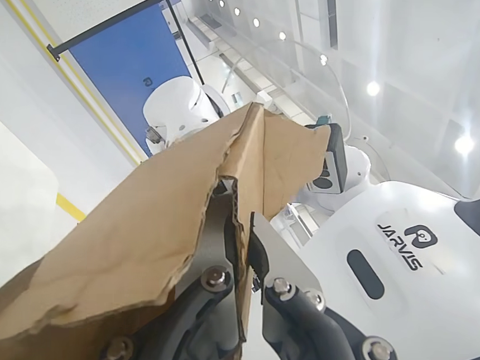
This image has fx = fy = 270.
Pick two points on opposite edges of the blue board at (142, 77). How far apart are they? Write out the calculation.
Actual span ≈ 91.2 cm
Opposite edges: (108, 103), (179, 51)
Apparent span = sqrt((179 - 108)^2 + (103 - 51)^2) = 88 px
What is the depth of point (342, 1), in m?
4.149
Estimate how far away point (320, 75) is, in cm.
543.8
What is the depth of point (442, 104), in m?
3.808
